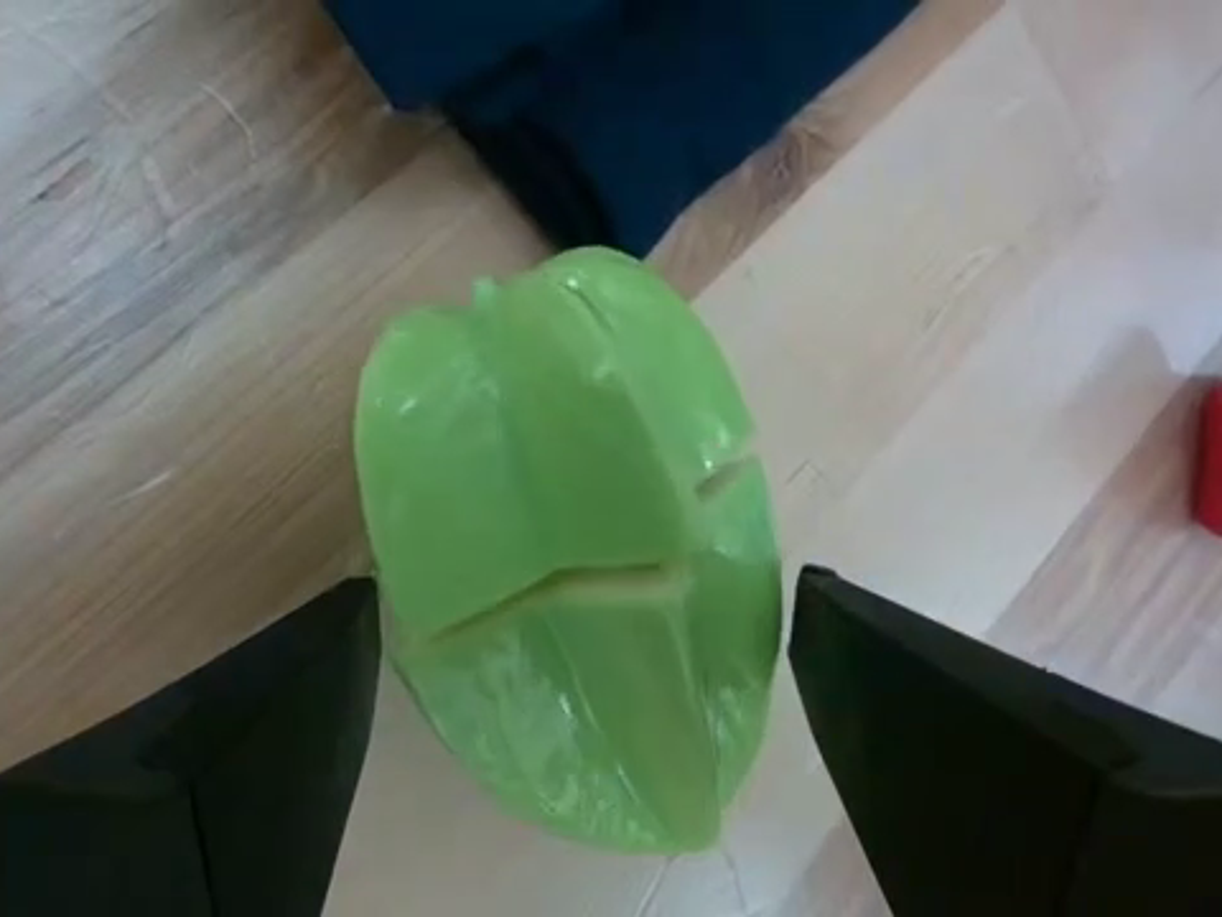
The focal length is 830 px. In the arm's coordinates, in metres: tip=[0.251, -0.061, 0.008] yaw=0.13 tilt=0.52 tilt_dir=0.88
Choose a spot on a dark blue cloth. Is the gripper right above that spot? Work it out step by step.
Dark blue cloth: at (625, 98)
Going straight down, the gripper lands at: (580, 611)
Error right in the picture ≈ 0.007 m
Error up in the picture ≈ 0.070 m
Picture right, in the arm's axes = (cos(yaw), sin(yaw)) = (cos(0.13), sin(0.13)) = (0.992, 0.130)
Picture up, in the arm's axes = (-sin(yaw), cos(yaw)) = (-0.130, 0.992)
Move = error right × picture right + error up × picture up = 0.007 × (0.992, 0.130) + 0.070 × (-0.130, 0.992) = (-0.002, 0.070) m
Goal = tip + move = (0.251, -0.061) + (-0.002, 0.070) = (0.249, 0.009) m
Length of the move = √((-0.002)² + 0.070²) = 0.070 m
Lined up (within 0.02 m)? 0.070 ≥ 0.02, so no
